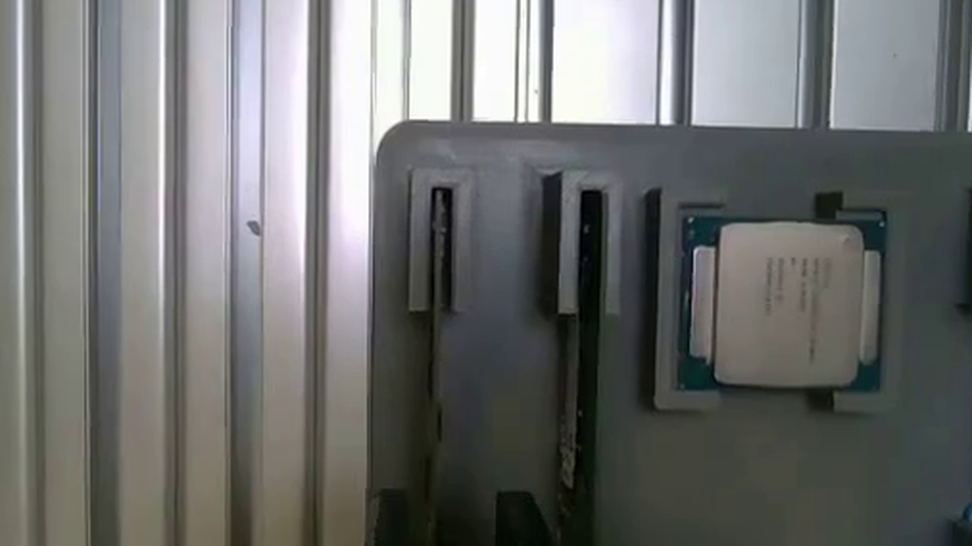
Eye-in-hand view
Q1. What's the minimum gripper opening that fits around the square silver-lidded processor chip? Round it.
A1. Roughly 4 cm.

Q2. Looking at this photo, what's the depth of the square silver-lidded processor chip? Round it.
A2. Roughly 19 cm.

